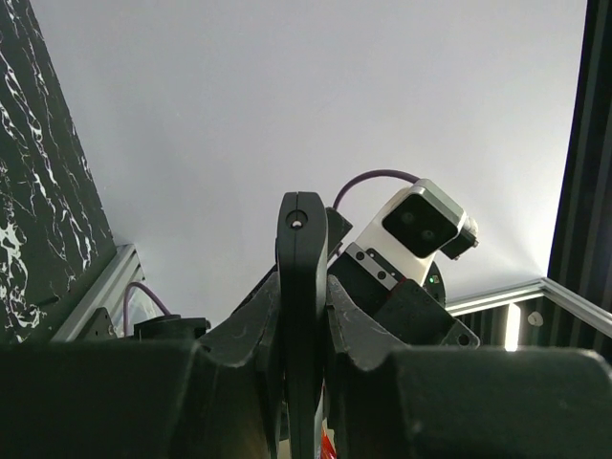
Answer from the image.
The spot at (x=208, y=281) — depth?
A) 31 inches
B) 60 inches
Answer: A
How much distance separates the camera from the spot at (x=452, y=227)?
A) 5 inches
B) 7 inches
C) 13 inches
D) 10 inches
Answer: D
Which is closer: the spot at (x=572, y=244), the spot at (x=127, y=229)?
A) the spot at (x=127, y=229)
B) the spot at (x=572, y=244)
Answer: A
